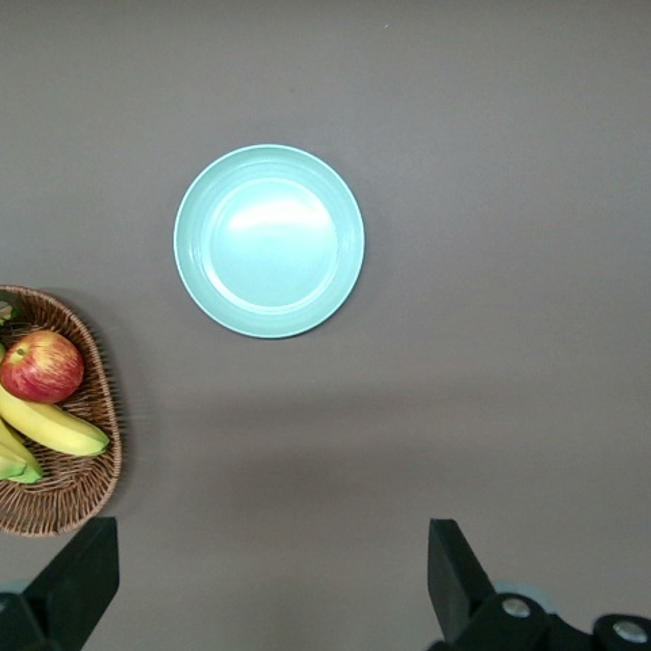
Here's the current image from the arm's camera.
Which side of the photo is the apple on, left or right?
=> Left.
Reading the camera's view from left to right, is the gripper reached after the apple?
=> Yes.
